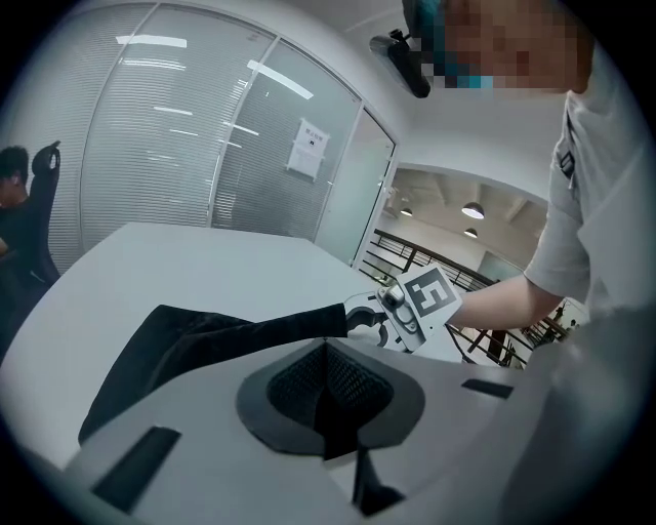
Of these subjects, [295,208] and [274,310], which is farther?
[295,208]

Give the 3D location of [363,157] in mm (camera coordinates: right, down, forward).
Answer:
(422, -1298, 1698)

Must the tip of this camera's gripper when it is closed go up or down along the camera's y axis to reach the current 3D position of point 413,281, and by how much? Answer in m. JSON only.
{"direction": "up", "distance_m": 0.025}

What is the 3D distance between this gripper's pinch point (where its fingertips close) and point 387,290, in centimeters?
13.2

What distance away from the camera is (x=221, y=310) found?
0.257m

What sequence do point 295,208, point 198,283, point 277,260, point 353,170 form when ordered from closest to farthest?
point 198,283 < point 277,260 < point 295,208 < point 353,170

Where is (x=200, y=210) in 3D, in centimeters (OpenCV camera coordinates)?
(-94.0, -37.1, 91.0)

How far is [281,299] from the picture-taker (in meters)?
0.358

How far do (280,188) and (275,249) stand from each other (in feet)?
2.742

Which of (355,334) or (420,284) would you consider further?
(355,334)

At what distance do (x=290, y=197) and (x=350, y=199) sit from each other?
829mm

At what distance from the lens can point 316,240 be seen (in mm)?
1748

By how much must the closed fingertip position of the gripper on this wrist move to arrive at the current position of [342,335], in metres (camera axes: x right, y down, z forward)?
(0.013, 0.062, 0.116)

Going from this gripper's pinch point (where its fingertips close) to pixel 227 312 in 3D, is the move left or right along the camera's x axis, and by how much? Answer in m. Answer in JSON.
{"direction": "left", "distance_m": 0.204}

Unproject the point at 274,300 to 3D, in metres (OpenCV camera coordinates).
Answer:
(-0.129, 0.092, 0.345)

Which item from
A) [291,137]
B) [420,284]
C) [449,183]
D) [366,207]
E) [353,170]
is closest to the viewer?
[420,284]

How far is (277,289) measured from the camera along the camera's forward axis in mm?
392

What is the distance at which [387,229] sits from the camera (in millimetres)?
5681

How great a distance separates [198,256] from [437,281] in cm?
58.4

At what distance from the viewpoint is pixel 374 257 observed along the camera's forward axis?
2848 mm

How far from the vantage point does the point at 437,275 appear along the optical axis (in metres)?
0.191

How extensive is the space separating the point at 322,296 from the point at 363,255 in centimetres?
212.1

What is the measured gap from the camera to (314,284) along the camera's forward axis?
484 mm

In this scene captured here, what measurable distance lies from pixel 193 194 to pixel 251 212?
0.470 m

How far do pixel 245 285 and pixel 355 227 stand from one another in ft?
6.397

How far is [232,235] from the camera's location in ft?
2.150

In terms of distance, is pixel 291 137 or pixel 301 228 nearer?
pixel 291 137
